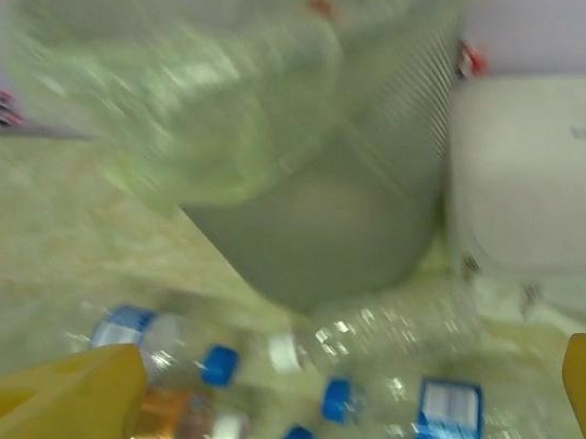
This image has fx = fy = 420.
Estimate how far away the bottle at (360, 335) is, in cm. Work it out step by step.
True size ≈ 16.1 cm
Edge pixels: (270, 356), (475, 310)
Apparent size = √((475 − 270)² + (356 − 310)²) = 210 px
Distance = focal length × true size / apparent size = 420 × 16.1 / 210 = 32.2 cm
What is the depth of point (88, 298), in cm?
43.1
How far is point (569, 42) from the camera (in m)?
0.402
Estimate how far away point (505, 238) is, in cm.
30.7
